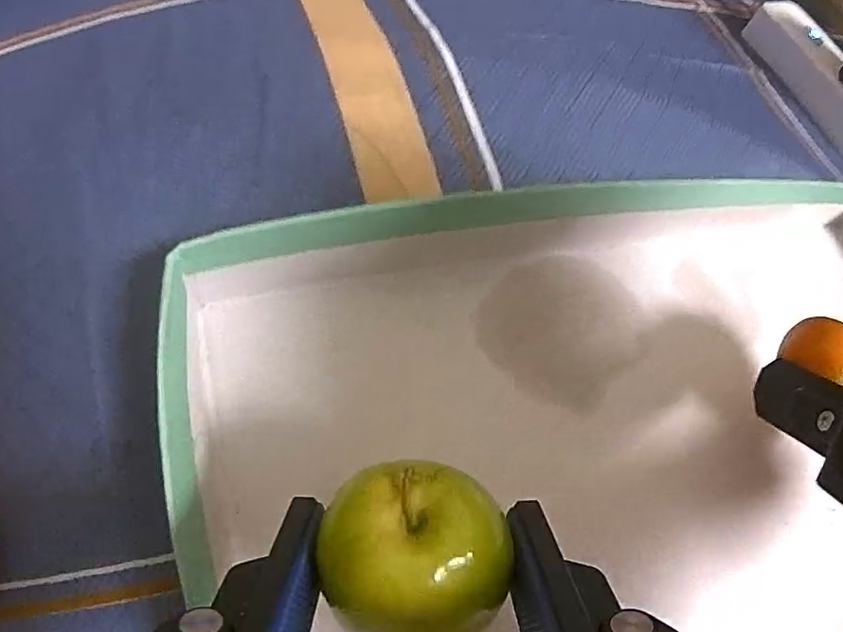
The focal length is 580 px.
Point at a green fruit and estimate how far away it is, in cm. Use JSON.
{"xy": [411, 546], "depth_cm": 9.4}
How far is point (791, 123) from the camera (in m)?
0.242
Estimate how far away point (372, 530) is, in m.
0.096
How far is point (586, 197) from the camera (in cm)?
16.4
